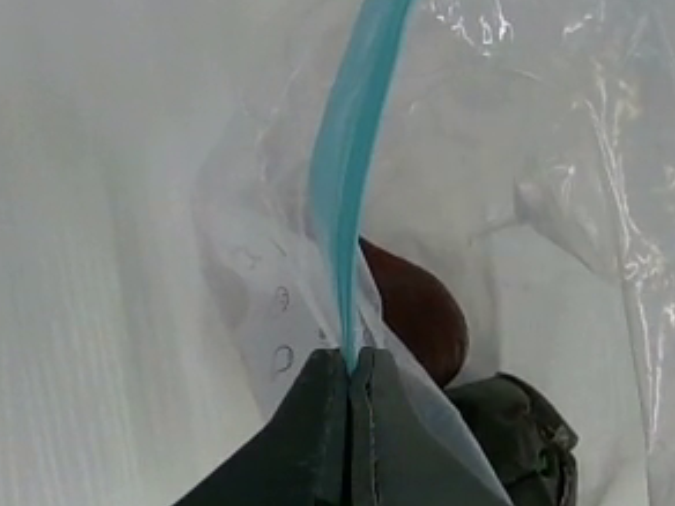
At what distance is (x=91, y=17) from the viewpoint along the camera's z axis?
0.830 ft

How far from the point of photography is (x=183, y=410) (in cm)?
26.1

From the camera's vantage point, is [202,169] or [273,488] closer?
[273,488]

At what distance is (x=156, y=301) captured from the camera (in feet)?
0.849

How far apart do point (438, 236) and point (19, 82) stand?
5.13 inches

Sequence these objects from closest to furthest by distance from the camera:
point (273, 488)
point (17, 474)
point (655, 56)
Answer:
point (273, 488), point (17, 474), point (655, 56)

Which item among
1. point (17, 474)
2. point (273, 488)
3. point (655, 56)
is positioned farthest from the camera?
point (655, 56)

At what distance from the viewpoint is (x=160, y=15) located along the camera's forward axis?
259 mm

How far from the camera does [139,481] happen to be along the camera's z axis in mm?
258

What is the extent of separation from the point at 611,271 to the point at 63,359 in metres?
0.178

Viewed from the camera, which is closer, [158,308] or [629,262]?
[158,308]

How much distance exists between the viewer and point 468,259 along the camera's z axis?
0.286m

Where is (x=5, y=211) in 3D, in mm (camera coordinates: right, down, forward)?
(-91, -11, 247)

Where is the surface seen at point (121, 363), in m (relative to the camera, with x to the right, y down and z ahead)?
(-0.061, 0.031, 0.256)

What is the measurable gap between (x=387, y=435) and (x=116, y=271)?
0.167 metres

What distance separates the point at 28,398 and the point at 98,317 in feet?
0.095

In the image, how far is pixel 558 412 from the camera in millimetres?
295

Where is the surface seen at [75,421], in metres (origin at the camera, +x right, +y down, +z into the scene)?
(-0.073, 0.047, 0.253)

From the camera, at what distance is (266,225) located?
26.6 cm

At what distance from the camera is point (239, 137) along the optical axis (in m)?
0.265

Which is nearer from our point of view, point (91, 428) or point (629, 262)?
point (91, 428)

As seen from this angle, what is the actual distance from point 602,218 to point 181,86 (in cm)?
14.3

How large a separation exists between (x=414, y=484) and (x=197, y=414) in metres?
0.182
